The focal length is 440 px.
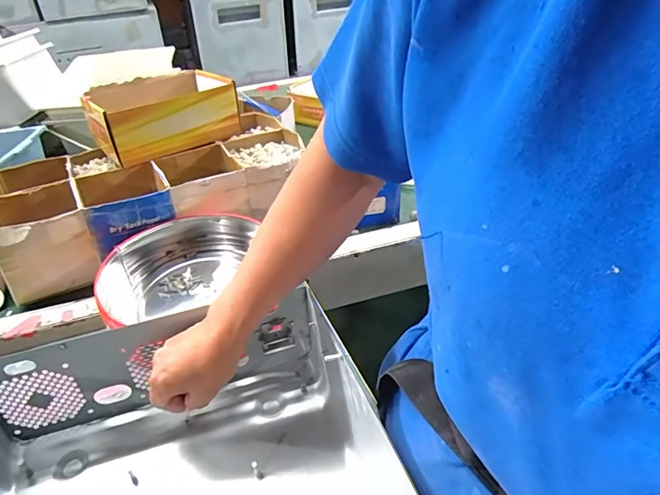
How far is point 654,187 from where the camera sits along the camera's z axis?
0.142m

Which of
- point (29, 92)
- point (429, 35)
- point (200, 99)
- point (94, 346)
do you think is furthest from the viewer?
point (29, 92)

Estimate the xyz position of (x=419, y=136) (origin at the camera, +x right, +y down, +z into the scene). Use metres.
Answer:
(0.044, -0.056, 0.229)

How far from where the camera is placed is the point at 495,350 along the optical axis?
0.586 feet

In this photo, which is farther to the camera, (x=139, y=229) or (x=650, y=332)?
(x=139, y=229)

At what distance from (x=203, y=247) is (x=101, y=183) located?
200 mm

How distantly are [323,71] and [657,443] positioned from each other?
277mm

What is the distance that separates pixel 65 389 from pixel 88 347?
6.0 centimetres

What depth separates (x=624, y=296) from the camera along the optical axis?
148mm

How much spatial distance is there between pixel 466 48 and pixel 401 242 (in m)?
0.516

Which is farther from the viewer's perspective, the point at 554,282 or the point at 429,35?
the point at 429,35

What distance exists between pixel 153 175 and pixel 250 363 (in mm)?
404

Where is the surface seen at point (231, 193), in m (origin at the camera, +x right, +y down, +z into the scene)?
(-0.156, -0.085, 0.691)

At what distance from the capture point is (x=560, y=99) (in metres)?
0.154

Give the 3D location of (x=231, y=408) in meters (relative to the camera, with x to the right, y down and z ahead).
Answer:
(-0.103, 0.168, 0.456)

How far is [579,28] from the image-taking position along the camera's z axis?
14.7 centimetres

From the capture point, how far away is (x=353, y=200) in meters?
0.368

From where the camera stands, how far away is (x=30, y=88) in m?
0.992

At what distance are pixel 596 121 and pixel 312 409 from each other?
37.8cm

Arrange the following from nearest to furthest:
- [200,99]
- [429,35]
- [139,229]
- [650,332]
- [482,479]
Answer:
[650,332] < [429,35] < [482,479] < [139,229] < [200,99]

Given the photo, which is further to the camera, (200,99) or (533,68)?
(200,99)

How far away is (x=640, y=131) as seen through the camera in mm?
144

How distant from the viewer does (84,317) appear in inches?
22.68
